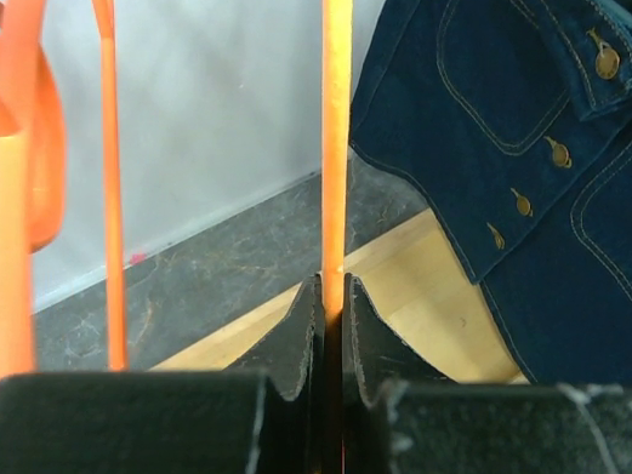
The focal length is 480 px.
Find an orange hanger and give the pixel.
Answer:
(334,116)

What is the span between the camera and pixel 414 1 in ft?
1.342

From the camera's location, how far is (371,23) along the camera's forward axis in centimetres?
53.4

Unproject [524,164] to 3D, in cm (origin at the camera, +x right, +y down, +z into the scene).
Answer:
(17.9, -6.2, 39.5)

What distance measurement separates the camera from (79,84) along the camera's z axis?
41.8cm

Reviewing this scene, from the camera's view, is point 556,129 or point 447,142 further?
point 447,142

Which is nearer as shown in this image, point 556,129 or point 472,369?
point 556,129

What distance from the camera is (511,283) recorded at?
1.624ft

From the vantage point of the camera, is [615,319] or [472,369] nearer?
[615,319]

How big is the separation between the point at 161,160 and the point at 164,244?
0.148 m

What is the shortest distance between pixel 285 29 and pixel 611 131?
32.2 centimetres

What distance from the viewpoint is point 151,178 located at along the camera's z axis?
1.826 feet

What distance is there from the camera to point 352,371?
0.257 feet

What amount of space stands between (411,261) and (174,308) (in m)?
0.312

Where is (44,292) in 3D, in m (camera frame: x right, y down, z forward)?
(-0.342, 0.070, 0.614)

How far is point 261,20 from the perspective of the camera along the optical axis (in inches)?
18.07

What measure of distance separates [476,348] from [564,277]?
0.618ft

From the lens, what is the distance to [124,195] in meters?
0.557
